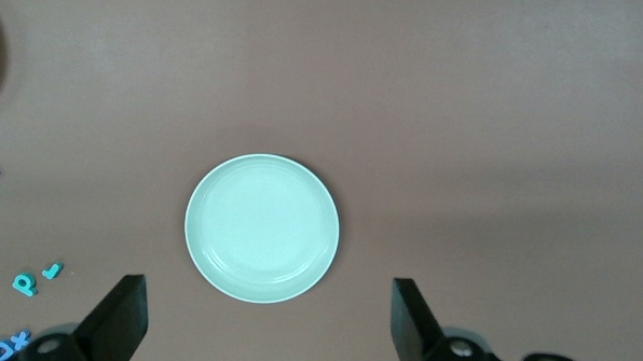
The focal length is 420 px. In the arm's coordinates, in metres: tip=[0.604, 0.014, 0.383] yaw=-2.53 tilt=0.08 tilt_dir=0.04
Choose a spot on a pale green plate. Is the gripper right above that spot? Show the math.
Pale green plate: pixel (260, 217)
Spot straight below the gripper: (308, 158)
Error right in the image: about -0.065 m
Error up in the image: about -0.078 m
Image right, in the arm's axes = (cos(yaw), sin(yaw)) = (cos(-2.53), sin(-2.53)) = (-0.819, -0.574)
Image up, in the arm's axes = (-sin(yaw), cos(yaw)) = (0.574, -0.819)
Move = error right * image right + error up * image up = -0.065 * (-0.819, -0.574) + (-0.078) * (0.574, -0.819) = (0.008, 0.101) m
New position = tip + move = (0.604, 0.014) + (0.008, 0.101) = (0.612, 0.115) m
Distance to move = sqrt(0.008^2 + 0.101^2) = 0.101 m
Lined up (within 0.02 m)? 0.101 >= 0.02, so no
